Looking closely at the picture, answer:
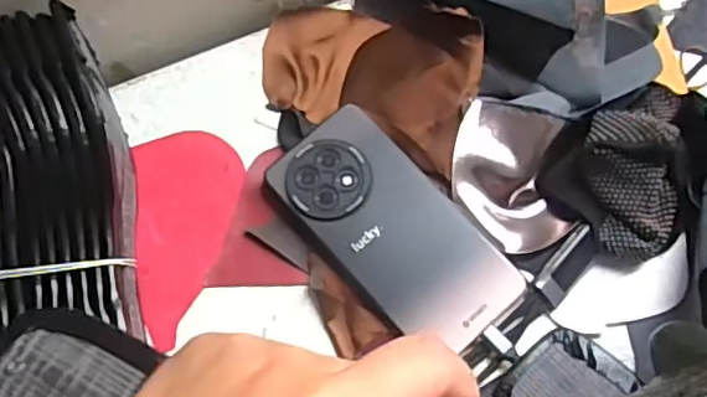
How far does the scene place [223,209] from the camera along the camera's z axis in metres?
0.45

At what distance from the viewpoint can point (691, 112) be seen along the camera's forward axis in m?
0.43

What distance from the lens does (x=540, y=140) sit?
444mm

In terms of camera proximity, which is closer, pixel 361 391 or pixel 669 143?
pixel 361 391

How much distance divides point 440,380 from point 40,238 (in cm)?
25.6

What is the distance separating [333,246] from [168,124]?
146 millimetres

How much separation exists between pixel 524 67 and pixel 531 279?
0.14m

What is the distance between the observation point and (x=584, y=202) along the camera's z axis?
1.408 ft

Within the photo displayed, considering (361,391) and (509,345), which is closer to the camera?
(361,391)

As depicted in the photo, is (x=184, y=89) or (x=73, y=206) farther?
(x=184, y=89)

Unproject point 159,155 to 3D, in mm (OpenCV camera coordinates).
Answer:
(-128, -28, 463)

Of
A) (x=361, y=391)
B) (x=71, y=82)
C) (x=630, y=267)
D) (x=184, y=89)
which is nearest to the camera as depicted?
(x=361, y=391)

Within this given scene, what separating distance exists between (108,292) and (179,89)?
0.534 ft

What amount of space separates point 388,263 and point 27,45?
23.9cm

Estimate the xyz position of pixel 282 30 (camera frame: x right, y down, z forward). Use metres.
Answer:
(-0.050, -0.119, 0.495)

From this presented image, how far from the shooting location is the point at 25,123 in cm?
37.7

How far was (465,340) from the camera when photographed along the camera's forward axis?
412 millimetres

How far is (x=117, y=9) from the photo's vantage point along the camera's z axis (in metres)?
0.47

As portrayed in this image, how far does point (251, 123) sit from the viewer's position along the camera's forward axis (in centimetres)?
47.4

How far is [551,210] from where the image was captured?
17.95 inches

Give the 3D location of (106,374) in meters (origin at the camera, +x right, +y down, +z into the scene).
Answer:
(-0.098, 0.070, 0.278)

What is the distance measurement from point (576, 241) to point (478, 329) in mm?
82

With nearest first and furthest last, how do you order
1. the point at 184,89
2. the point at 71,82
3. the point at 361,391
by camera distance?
the point at 361,391 → the point at 71,82 → the point at 184,89
